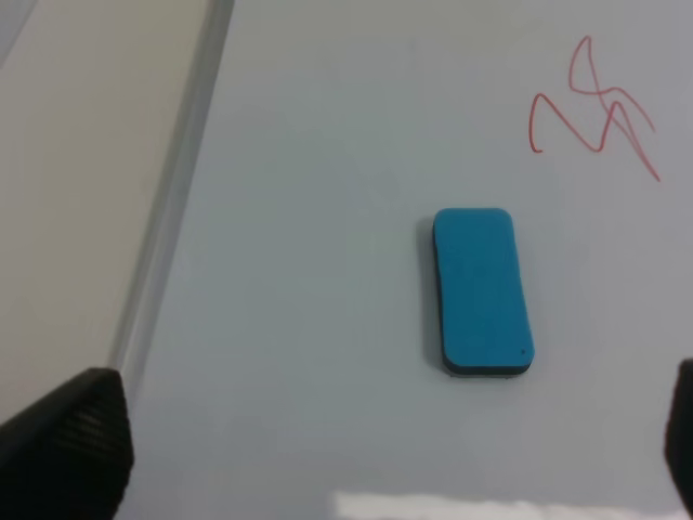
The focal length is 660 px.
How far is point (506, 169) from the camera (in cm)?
46.2
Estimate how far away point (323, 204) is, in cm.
45.1
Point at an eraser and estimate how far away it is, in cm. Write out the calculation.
Pixel: (482, 290)
Endpoints: (437, 295), (522, 289)
Size in the image = √((522 − 437)² + (295 − 289)²) = 85 px
Physical size ≈ 5.0 cm
Distance = focal length × physical size / size in the image = 660 × 5.0 / 85 = 38.8 cm
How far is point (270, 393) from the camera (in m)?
0.37
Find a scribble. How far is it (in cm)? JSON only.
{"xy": [604, 132], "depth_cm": 47.9}
